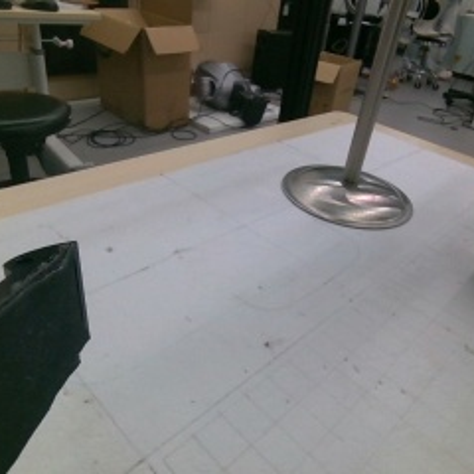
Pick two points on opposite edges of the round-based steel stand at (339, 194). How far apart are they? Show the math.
Actual size ≈ 14.6 cm
Edges: (283, 180), (411, 214)
Size in pixels = √((411 - 283)² + (214 - 180)²) = 132 px
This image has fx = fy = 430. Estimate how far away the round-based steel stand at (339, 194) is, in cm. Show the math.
Depth = focal length × actual size / size in pixels = 430 × 14.6 / 132 = 47.6 cm
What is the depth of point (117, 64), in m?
2.267
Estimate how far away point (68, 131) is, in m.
2.185
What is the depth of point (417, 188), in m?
0.538
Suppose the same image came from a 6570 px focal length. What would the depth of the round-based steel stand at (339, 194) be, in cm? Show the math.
Depth = focal length × actual size / size in pixels = 6570 × 14.6 / 132 = 726.7 cm
